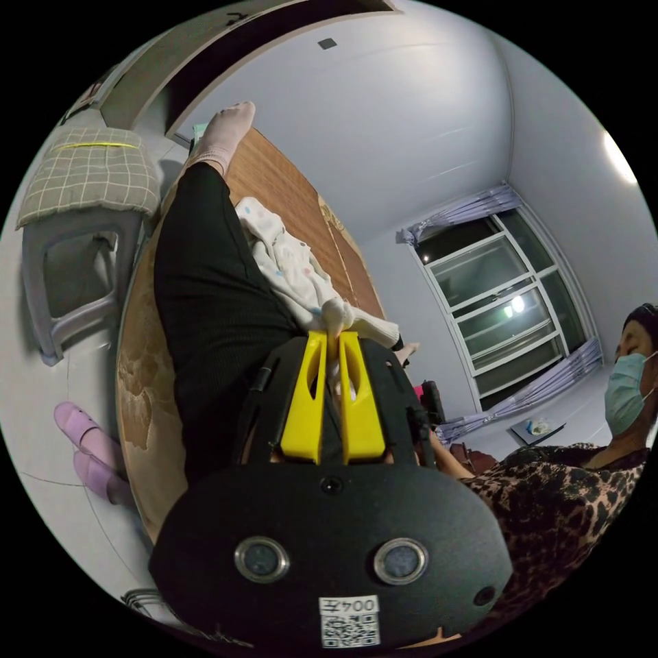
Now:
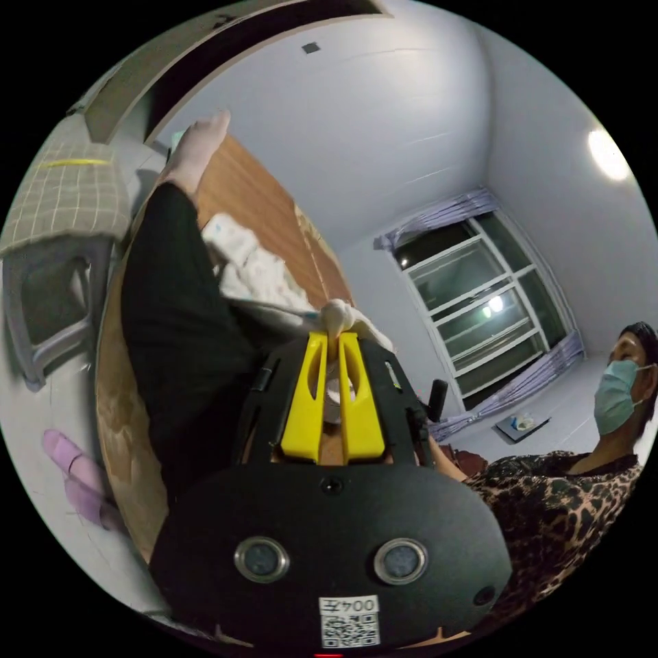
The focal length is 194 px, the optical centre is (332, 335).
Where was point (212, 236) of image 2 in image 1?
[242, 215]
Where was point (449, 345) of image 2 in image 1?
[470, 342]
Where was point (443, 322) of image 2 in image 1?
[464, 319]
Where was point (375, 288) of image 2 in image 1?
[397, 282]
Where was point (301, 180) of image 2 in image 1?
[323, 172]
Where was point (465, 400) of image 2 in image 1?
[482, 400]
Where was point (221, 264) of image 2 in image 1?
[253, 240]
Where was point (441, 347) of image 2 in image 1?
[462, 345]
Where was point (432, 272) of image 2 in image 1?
[455, 268]
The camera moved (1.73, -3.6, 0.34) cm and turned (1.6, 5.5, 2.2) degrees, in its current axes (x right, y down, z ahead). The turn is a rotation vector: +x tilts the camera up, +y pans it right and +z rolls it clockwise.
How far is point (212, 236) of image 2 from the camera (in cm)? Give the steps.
Same point in image 1: (242, 215)
Lens distortion: too large to triangulate
Depth: about 35.1 cm
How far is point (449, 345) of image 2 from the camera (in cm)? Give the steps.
Same point in image 1: (470, 342)
Lens distortion: too large to triangulate
Depth: about 252.1 cm
